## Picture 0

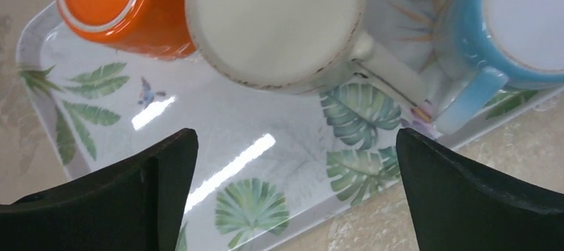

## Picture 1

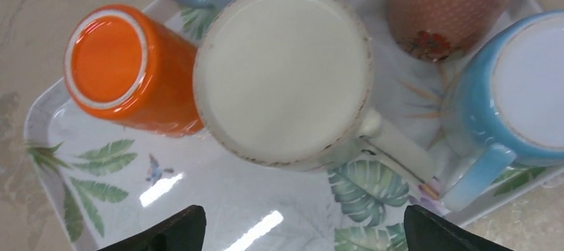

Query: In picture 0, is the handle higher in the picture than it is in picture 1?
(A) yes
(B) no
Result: (A)
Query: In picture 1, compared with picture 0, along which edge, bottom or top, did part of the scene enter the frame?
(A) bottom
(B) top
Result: (B)
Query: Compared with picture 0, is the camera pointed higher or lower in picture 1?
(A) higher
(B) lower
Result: (A)
